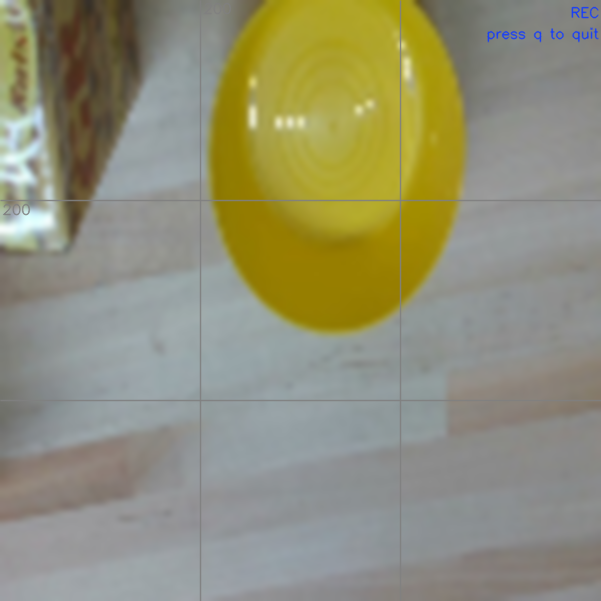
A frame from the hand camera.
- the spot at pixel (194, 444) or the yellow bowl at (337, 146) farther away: spot at pixel (194, 444)
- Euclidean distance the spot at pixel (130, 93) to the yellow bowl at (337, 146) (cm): 11.1
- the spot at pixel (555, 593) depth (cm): 45.3
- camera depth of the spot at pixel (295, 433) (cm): 41.1
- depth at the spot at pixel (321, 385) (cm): 39.8
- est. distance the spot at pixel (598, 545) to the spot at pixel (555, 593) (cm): 4.0
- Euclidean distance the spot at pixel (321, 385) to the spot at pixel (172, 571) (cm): 15.2
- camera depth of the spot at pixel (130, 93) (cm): 33.1
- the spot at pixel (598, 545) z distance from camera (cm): 43.6
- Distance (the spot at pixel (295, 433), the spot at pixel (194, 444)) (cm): 6.5
